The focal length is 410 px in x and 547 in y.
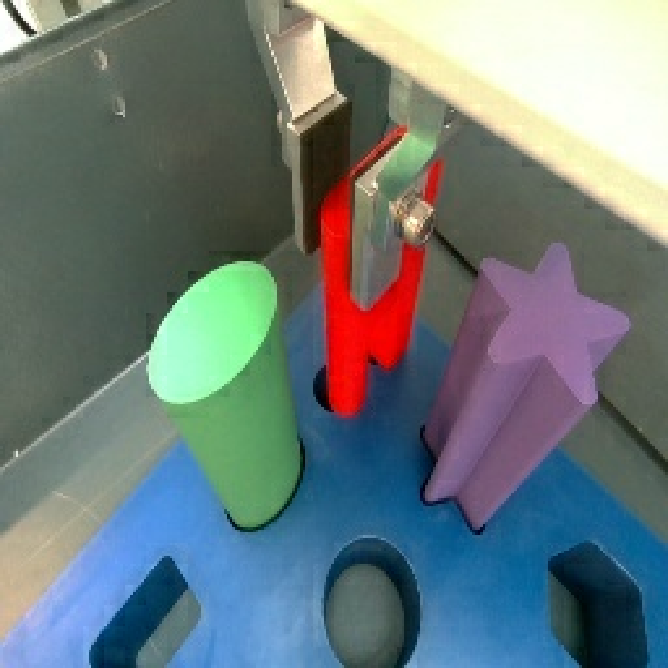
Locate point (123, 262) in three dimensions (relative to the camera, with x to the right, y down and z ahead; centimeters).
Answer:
(-13.0, -3.4, 26.0)

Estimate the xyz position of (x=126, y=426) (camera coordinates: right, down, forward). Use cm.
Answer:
(-13.2, 4.6, 26.7)

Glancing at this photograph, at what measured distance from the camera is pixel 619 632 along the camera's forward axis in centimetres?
18.8

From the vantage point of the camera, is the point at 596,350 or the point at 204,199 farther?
the point at 204,199

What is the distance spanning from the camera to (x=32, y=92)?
0.203m

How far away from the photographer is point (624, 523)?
18.9cm

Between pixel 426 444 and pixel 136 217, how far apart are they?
20.2 centimetres

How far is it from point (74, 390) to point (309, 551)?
0.185m

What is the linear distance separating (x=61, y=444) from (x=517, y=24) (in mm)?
298

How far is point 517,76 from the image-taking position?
64 mm

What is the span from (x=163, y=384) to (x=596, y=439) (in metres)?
0.265

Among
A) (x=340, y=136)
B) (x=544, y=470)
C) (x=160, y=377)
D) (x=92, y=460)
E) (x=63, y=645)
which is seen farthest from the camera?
(x=92, y=460)

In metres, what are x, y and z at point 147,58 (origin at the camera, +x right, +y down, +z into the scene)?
(-0.101, -0.116, 0.227)

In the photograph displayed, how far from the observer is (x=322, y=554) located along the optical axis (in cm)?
18.7

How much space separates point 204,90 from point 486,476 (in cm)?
22.8

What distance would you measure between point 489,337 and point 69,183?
8.96 inches

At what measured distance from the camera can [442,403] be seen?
0.588 feet

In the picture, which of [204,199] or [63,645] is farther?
[204,199]

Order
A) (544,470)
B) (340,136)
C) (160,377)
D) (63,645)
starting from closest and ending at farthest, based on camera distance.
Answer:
(160,377), (340,136), (63,645), (544,470)

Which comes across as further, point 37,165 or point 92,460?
point 92,460

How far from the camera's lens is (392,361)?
21.0 cm

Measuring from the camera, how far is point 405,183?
106 millimetres

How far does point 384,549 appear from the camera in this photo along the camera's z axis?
0.198 m
